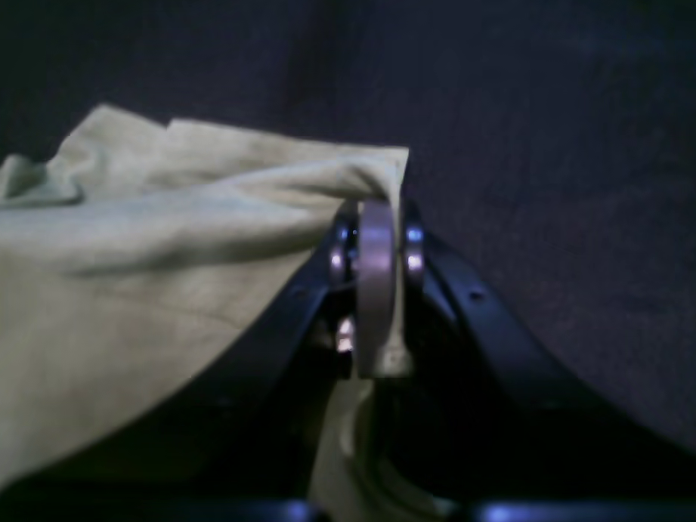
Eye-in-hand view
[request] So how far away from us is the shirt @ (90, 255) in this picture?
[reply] around 6.3 in
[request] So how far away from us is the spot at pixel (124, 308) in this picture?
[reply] around 6.3 in
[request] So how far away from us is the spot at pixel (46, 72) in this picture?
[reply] around 9.0 in
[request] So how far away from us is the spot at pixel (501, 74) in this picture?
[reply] around 7.5 in
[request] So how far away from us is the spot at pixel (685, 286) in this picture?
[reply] around 6.2 in
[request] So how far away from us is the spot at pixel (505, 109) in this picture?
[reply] around 7.3 in
